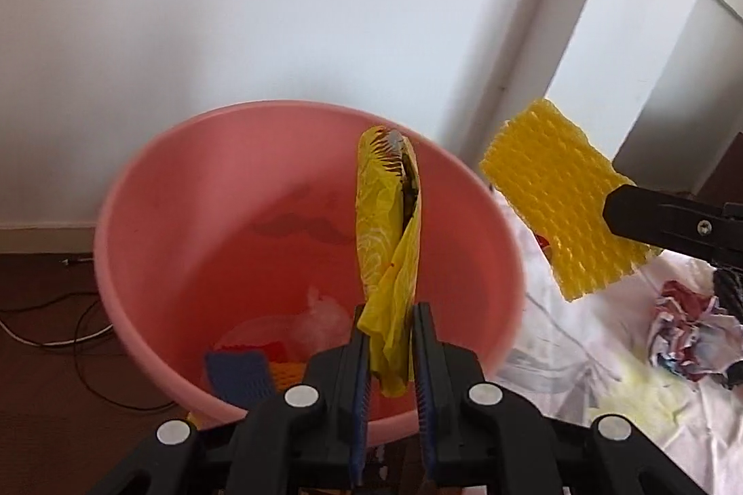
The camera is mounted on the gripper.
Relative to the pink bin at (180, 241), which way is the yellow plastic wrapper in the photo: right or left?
Right.
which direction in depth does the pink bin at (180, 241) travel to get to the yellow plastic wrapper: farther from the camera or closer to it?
Closer.
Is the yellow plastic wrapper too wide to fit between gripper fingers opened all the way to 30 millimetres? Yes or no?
No.
